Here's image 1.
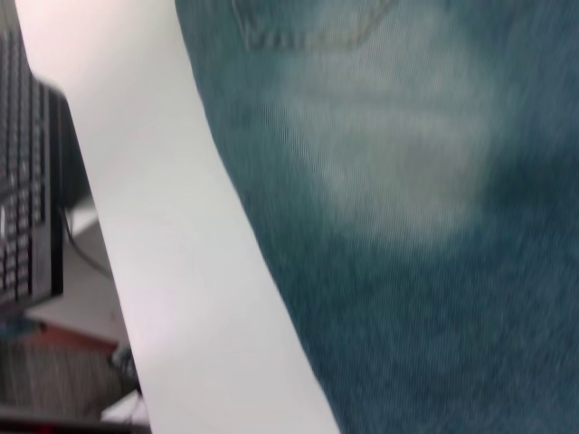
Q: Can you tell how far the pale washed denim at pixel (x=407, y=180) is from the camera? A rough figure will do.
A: 25 centimetres.
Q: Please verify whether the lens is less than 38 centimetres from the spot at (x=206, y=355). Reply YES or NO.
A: YES.
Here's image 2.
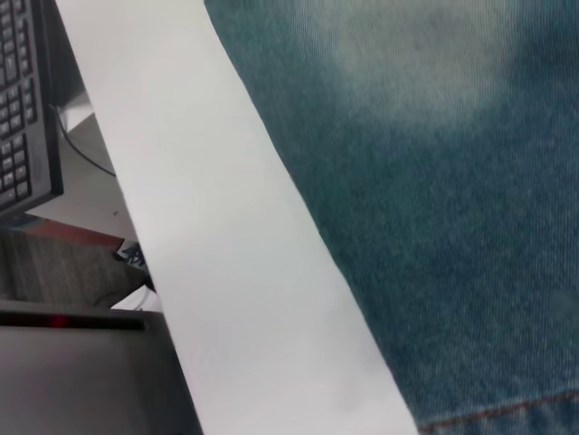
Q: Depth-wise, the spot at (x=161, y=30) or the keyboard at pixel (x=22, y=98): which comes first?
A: The spot at (x=161, y=30).
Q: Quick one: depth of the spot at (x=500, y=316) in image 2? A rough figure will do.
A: 20 centimetres.
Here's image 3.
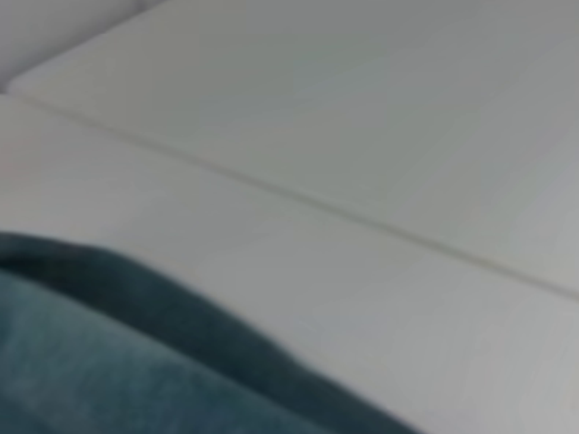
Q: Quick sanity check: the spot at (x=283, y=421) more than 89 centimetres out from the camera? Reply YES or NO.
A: NO.
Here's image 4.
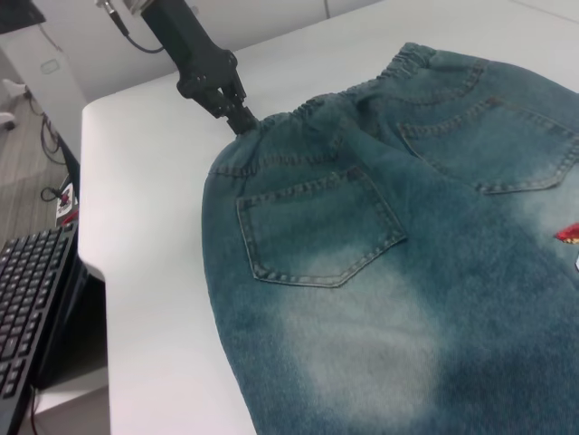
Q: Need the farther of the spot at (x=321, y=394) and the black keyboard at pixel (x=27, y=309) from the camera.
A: The black keyboard at pixel (x=27, y=309).
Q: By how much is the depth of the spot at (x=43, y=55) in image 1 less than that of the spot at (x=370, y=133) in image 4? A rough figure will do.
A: 11 centimetres.
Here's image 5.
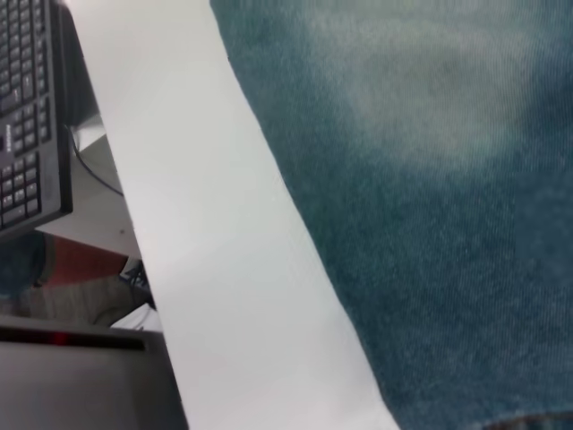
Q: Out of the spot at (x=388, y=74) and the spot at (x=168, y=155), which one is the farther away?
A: The spot at (x=168, y=155).
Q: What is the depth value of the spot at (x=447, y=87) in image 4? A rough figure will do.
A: 57 centimetres.
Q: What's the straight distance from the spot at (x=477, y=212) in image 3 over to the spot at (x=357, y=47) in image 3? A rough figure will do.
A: 30 centimetres.
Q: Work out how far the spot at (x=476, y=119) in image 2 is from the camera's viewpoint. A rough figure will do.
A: 22 centimetres.
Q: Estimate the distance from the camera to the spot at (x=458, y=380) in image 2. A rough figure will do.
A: 20 centimetres.
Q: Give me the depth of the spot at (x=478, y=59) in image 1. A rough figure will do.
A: 25 centimetres.
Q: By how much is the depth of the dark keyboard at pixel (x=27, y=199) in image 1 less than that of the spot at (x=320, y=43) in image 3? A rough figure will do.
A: 18 centimetres.
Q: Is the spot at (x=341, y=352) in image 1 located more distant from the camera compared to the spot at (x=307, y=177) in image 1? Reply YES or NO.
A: NO.
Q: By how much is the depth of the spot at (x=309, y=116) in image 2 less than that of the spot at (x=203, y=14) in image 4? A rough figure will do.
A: 56 centimetres.
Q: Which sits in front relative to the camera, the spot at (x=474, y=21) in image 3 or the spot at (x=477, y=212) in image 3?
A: The spot at (x=477, y=212) in image 3.
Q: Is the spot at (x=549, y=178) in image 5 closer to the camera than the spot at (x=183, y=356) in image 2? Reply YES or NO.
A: YES.
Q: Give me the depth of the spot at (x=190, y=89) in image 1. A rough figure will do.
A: 33 centimetres.
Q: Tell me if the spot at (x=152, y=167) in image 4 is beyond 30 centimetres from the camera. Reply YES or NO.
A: YES.
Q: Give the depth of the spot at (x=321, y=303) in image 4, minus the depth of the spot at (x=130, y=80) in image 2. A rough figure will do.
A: 7 centimetres.
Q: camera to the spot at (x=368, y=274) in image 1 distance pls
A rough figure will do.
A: 24 centimetres.
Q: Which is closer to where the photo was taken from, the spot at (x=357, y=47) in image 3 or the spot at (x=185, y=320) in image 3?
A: The spot at (x=185, y=320) in image 3.
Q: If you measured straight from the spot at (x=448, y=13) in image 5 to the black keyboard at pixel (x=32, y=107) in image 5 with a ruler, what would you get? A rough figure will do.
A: 55 centimetres.
